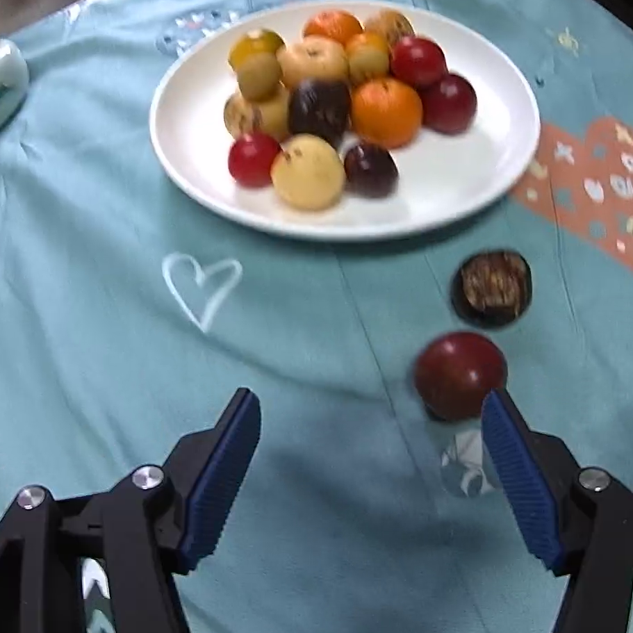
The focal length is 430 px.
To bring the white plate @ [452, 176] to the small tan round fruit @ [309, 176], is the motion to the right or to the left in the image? Left
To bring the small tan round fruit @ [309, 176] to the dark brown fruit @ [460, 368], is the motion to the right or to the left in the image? Right
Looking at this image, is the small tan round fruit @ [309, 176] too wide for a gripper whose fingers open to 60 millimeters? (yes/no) No
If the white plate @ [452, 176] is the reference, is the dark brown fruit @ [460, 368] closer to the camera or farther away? Closer
